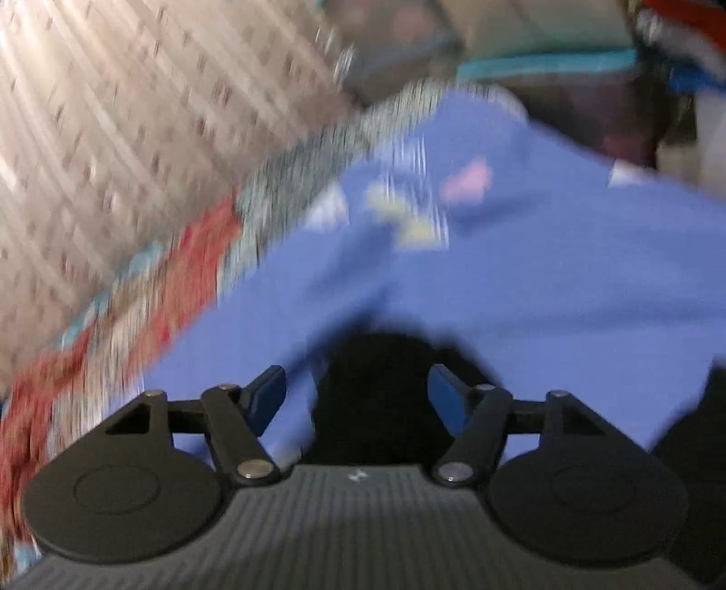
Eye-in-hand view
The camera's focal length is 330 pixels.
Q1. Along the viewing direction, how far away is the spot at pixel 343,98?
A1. 105.8 centimeters

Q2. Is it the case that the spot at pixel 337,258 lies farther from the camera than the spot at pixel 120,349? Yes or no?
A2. no

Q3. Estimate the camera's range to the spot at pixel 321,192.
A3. 46.7 centimeters

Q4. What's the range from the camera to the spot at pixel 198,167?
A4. 99.7 centimeters

